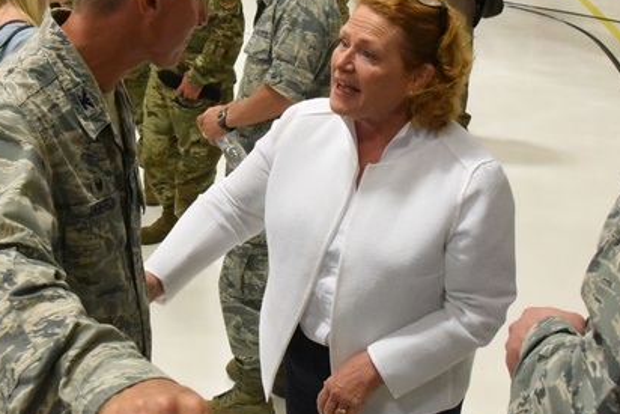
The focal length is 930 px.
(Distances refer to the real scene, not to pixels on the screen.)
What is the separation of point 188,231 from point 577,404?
1.12m

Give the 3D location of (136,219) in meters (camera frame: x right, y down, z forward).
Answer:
(-0.32, 0.02, 1.67)

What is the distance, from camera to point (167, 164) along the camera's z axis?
14.9 feet

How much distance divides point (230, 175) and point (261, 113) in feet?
3.06

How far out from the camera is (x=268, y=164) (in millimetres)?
2184

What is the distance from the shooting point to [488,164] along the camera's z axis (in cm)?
200

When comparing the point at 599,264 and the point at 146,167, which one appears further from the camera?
the point at 146,167

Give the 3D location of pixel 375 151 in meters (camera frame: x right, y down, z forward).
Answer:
(0.14, -0.12, 2.06)

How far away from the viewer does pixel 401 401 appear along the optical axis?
2.06 meters

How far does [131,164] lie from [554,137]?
555 centimetres

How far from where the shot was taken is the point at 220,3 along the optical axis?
3.96 metres

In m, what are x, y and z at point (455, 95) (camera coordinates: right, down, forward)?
(0.31, -0.24, 2.03)

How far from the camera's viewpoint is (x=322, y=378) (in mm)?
2158

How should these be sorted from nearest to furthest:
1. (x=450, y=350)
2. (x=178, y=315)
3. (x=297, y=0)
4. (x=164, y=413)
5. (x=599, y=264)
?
(x=164, y=413) → (x=599, y=264) → (x=450, y=350) → (x=297, y=0) → (x=178, y=315)

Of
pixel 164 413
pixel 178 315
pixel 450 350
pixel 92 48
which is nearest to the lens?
pixel 164 413

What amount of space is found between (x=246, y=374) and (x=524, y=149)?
371cm

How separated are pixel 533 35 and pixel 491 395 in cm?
685

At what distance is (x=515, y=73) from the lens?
839cm

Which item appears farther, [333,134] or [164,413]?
[333,134]

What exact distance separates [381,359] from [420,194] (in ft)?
1.16

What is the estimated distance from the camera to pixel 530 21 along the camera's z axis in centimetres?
1057

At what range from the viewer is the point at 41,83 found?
4.72ft

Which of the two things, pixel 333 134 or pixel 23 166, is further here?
pixel 333 134
